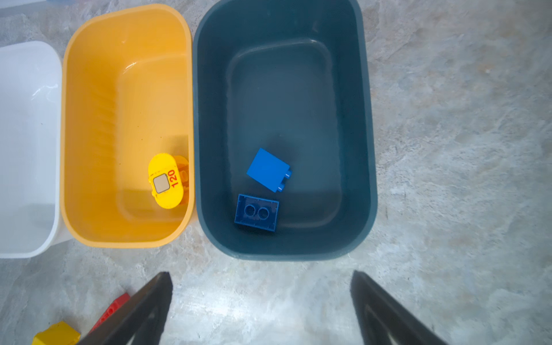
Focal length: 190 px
- If something were placed exactly halfway between the rounded yellow lego at (167, 168) and the blue brick at (251, 216), would it appear to the left of the rounded yellow lego at (167, 168)?
- No
- If I tell someone standing where the camera is to look left of the rounded yellow lego at (167, 168) to find the blue brick at (251, 216), is that correct advice?
- No
- Which edge of the photo, right or left, is the yellow container at (127, 109) nearer to?
- Left
- Suppose the yellow container at (127, 109) and a cup placed at the exact middle of the image trade positions. Which way does the cup travel, right or left?
- Left
